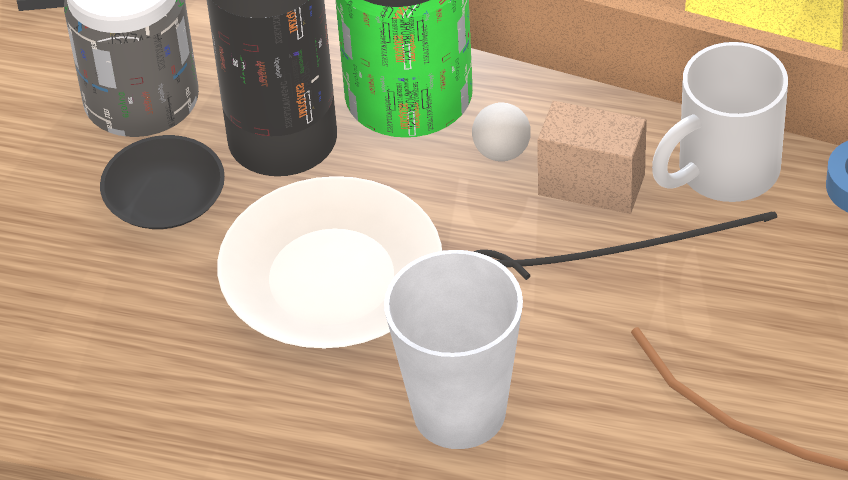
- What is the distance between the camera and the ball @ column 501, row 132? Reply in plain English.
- Approximately 5.9 ft.
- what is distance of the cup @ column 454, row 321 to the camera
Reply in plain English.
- Looks like 5.4 ft.
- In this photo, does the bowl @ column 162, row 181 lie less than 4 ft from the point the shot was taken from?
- No.
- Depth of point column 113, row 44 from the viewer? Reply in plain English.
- The depth is 5.8 ft.
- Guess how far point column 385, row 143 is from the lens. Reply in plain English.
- About 6.0 ft from the camera.
